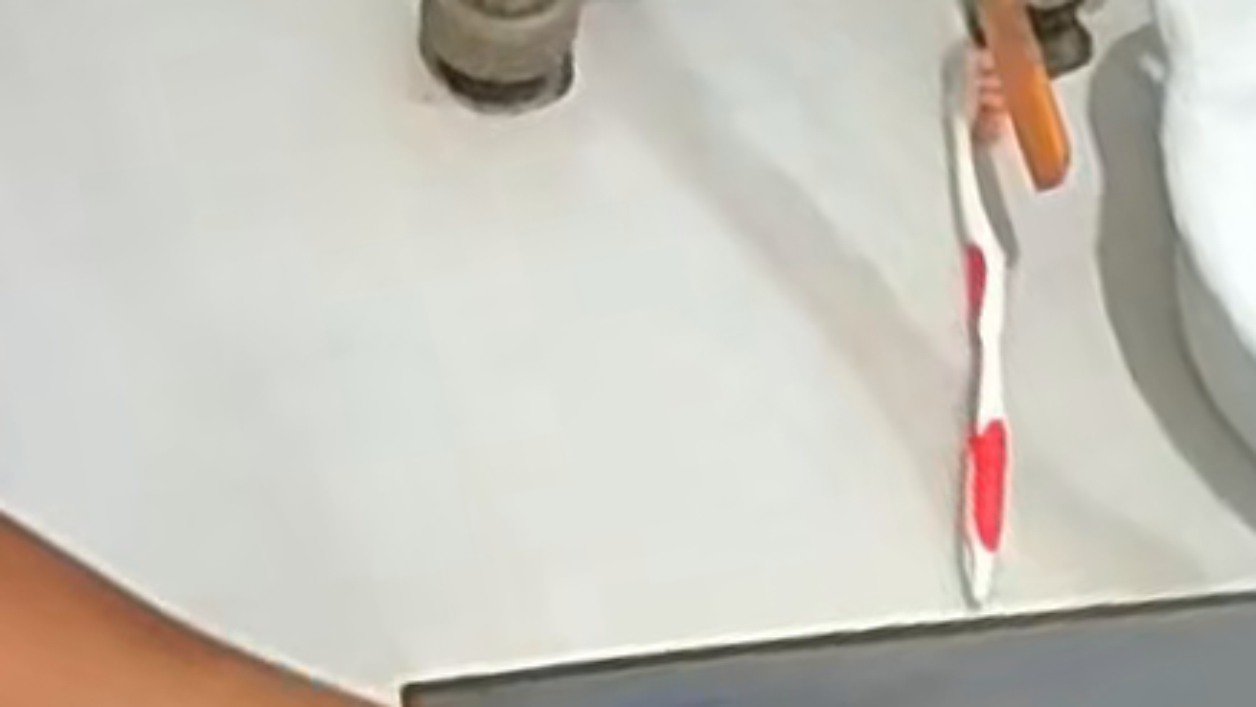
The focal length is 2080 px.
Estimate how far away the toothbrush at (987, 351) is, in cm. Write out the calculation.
Edges: (974, 50), (991, 601)
Actual size across the line of sight ≈ 15.7 cm
Apparent size = √((991 − 974)² + (601 − 50)²) = 551 px
Depth = focal length × actual size ÷ apparent size = 2080 × 15.7 ÷ 551 = 59.3 cm
